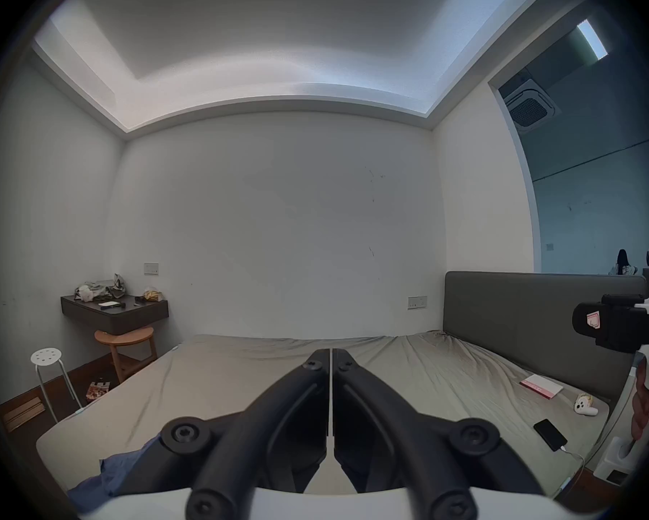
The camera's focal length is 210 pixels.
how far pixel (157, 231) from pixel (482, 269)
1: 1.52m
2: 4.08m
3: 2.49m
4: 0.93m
3
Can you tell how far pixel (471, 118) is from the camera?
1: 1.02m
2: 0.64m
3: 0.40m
1
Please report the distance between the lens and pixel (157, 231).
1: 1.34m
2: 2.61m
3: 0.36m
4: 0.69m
1
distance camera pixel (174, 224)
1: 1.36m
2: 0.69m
1
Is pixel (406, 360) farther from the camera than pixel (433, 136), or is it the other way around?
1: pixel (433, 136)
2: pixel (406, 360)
1
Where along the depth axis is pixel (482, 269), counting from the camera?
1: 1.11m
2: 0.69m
1
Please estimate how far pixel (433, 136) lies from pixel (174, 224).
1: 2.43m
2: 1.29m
1
